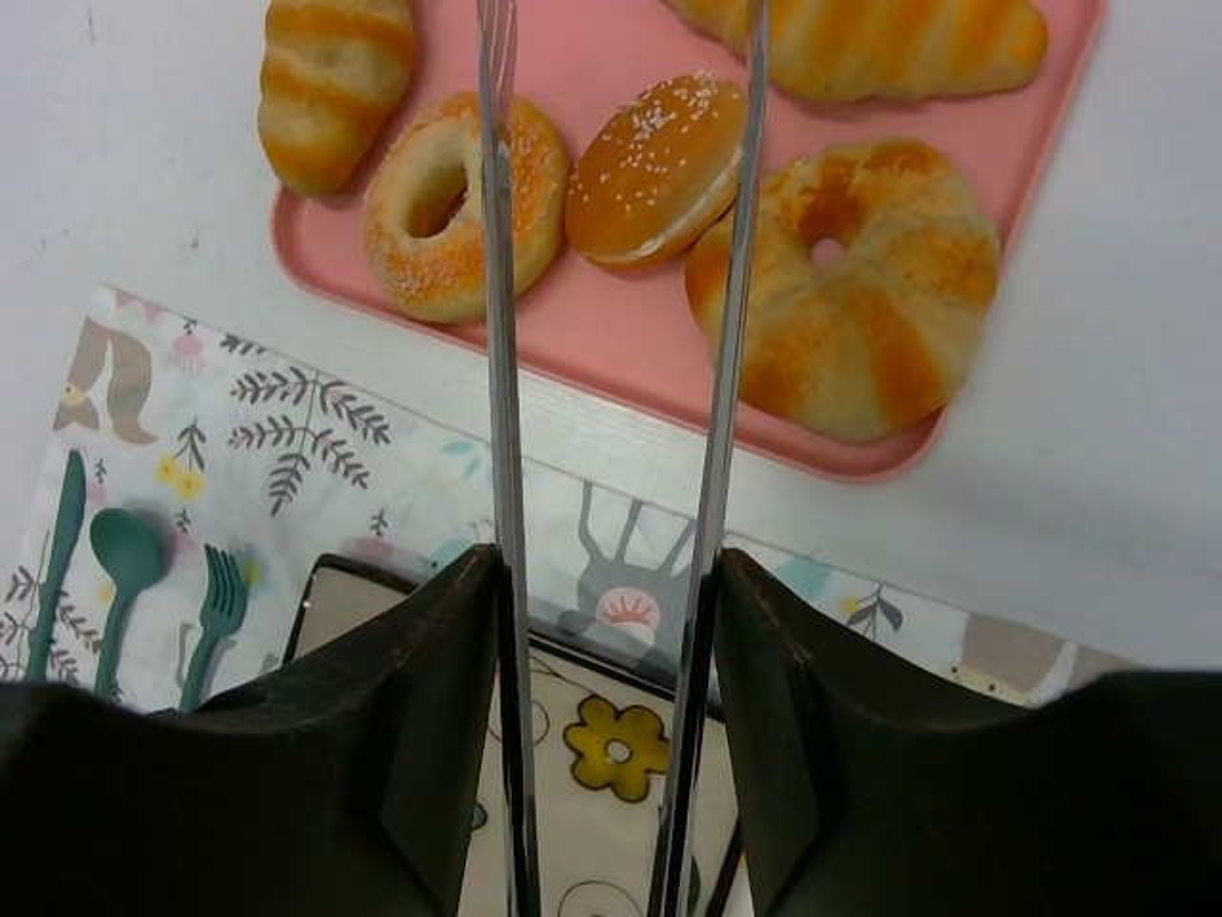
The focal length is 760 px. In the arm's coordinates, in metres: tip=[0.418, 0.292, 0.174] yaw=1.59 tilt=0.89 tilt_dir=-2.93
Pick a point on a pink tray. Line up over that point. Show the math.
Pink tray: at (613, 335)
Where the gripper would land: (704, 510)
Error right in the picture ≈ -0.037 m
Error up in the picture ≈ 0.073 m
Picture right, in the arm's axes = (cos(yaw), sin(yaw)) = (cos(1.59), sin(1.59)) = (-0.019, 1.000)
Picture up, in the arm's axes = (-sin(yaw), cos(yaw)) = (-1.000, -0.019)
Move = error right × picture right + error up × picture up = -0.037 × (-0.019, 1.000) + 0.073 × (-1.000, -0.019) = (-0.072, -0.038) m
Goal = tip + move = (0.418, 0.292) + (-0.072, -0.038) = (0.346, 0.254) m
Length of the move = √((-0.072)² + (-0.038)²) = 0.081 m
Lined up before the move (within 0.02 m)? 0.081 ≥ 0.02, so no
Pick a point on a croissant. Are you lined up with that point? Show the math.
Croissant: at (837, 48)
Where the gripper would land: (704, 510)
Error right in the picture ≈ 0.053 m
Error up in the picture ≈ 0.163 m
Picture right, in the arm's axes = (cos(yaw), sin(yaw)) = (cos(1.59), sin(1.59)) = (-0.019, 1.000)
Picture up, in the arm's axes = (-sin(yaw), cos(yaw)) = (-1.000, -0.019)
Move = error right × picture right + error up × picture up = 0.053 × (-0.019, 1.000) + 0.163 × (-1.000, -0.019) = (-0.164, 0.050) m
Goal = tip + move = (0.418, 0.292) + (-0.164, 0.050) = (0.254, 0.342) m
Length of the move = √((-0.164)² + 0.050²) = 0.171 m
Lined up (within 0.02 m)? 0.171 ≥ 0.02, so no
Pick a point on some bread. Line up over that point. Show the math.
Bread: at (340, 56)
Where the gripper would land: (704, 510)
Error right in the picture ≈ -0.142 m
Error up in the picture ≈ 0.188 m
Picture right, in the arm's axes = (cos(yaw), sin(yaw)) = (cos(1.59), sin(1.59)) = (-0.019, 1.000)
Picture up, in the arm's axes = (-sin(yaw), cos(yaw)) = (-1.000, -0.019)
Move = error right × picture right + error up × picture up = -0.142 × (-0.019, 1.000) + 0.188 × (-1.000, -0.019) = (-0.185, -0.146) m
Goal = tip + move = (0.418, 0.292) + (-0.185, -0.146) = (0.233, 0.146) m
Length of the move = √((-0.185)² + (-0.146)²) = 0.236 m
Lined up before the move (within 0.02 m)? 0.236 ≥ 0.02, so no
